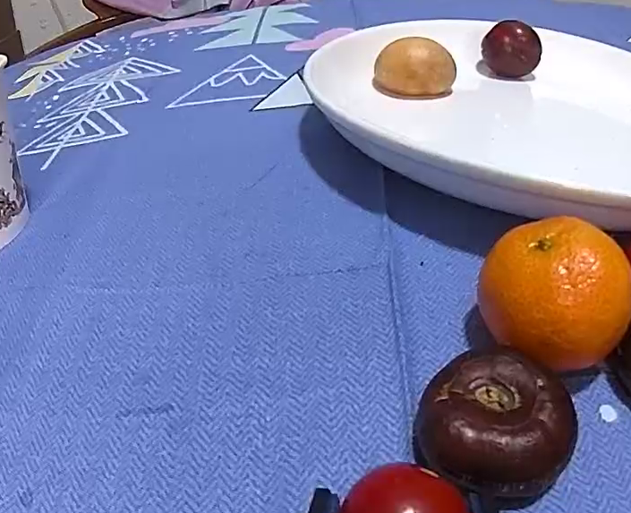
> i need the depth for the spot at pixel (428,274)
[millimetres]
194mm
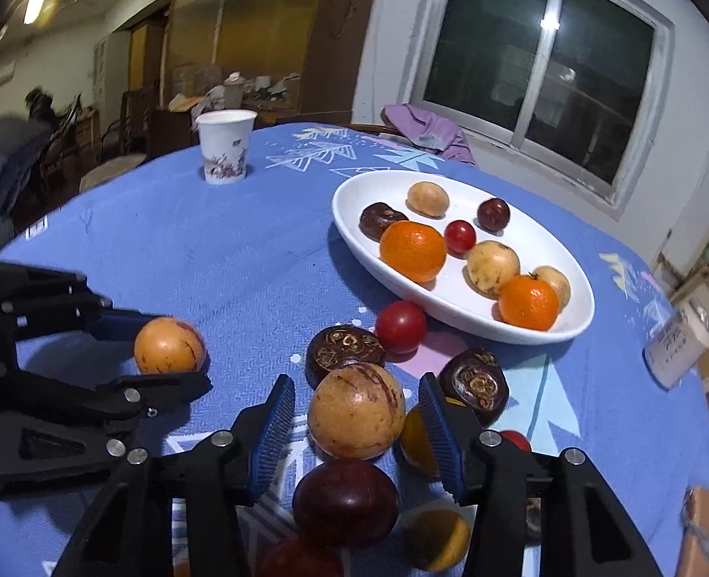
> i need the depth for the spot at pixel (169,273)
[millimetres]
199mm
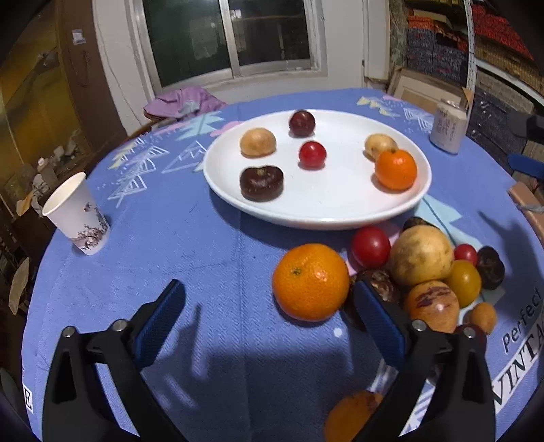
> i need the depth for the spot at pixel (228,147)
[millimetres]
256mm
